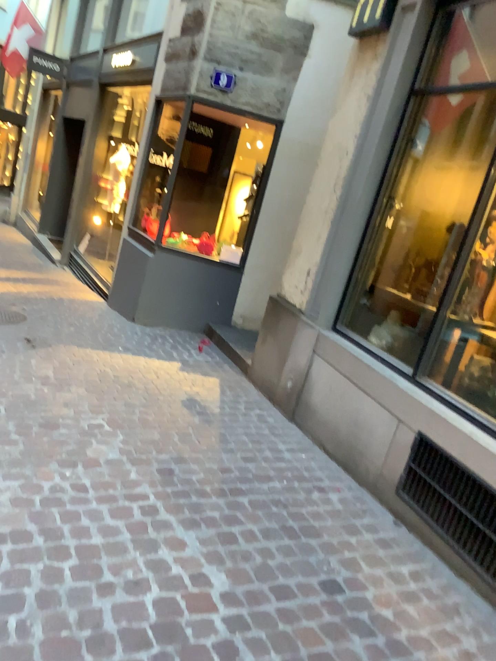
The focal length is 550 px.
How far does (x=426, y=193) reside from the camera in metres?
3.38

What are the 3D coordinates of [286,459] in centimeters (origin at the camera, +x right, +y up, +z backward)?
(22, -76, -307)

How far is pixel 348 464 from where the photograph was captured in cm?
304

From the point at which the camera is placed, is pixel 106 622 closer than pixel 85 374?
Yes

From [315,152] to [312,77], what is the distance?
0.51 meters

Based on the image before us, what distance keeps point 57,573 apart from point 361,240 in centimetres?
249

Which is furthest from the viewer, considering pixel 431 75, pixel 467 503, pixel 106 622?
pixel 431 75

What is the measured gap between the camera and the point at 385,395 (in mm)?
2859

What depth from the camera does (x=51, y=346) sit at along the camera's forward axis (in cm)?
427

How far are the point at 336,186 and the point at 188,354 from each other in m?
2.10

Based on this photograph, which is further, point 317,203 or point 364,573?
point 317,203

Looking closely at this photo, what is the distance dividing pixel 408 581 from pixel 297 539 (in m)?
0.46

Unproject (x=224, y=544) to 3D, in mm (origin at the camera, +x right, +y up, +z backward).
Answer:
(-87, -856, -2129)

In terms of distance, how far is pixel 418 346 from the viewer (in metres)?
3.22

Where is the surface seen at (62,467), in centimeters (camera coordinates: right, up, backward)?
(-82, -64, -244)

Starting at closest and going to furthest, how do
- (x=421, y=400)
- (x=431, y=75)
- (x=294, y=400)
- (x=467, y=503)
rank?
(x=467, y=503)
(x=421, y=400)
(x=431, y=75)
(x=294, y=400)

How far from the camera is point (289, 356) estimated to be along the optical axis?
3828 millimetres

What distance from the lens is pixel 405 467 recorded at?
8.70 feet

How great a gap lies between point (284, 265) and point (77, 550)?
2.82 meters

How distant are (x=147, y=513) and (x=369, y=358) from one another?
1517mm

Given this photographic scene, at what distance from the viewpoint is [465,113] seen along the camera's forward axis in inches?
128

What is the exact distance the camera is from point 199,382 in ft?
13.7

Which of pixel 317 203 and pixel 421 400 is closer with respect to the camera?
pixel 421 400
